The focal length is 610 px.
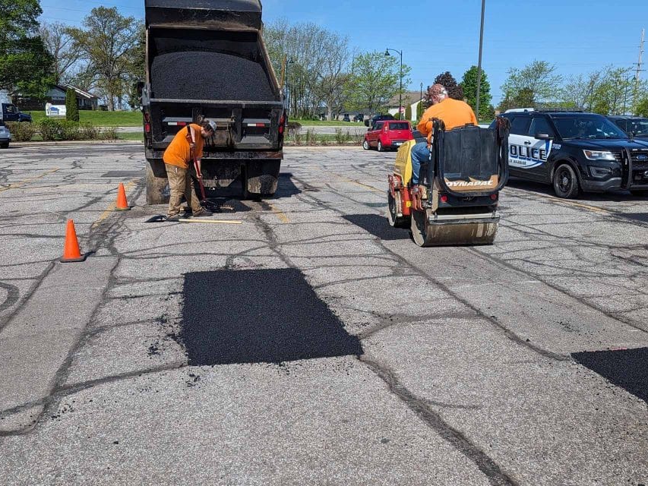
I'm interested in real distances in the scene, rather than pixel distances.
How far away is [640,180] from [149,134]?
9055mm

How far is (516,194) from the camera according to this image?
13.2 meters

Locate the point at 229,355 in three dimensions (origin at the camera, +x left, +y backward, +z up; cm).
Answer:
(66, -431, -79)

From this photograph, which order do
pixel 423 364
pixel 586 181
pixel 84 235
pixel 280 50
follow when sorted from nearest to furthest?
1. pixel 423 364
2. pixel 84 235
3. pixel 586 181
4. pixel 280 50

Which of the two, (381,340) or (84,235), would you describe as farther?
(84,235)

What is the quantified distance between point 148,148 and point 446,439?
821 cm

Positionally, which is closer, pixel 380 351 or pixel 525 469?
pixel 525 469

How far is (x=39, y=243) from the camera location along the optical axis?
8.12 metres

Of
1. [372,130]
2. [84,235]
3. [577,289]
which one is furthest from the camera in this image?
[372,130]

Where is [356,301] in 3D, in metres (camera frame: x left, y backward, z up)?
(-0.30, -5.56, -0.53)

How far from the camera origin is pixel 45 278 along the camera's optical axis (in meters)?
6.43

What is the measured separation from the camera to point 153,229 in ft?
29.2

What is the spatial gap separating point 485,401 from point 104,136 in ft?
123

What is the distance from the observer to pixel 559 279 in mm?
6363

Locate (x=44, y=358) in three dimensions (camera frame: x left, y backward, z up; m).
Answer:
(1.95, -4.31, -0.81)

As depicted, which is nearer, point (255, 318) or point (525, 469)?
point (525, 469)

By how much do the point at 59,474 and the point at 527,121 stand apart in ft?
41.4

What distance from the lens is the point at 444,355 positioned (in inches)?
170

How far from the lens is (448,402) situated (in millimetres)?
3610

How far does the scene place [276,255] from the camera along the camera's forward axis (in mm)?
7375

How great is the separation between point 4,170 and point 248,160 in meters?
11.1

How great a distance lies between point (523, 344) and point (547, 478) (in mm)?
1756

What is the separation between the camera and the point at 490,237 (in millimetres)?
7674
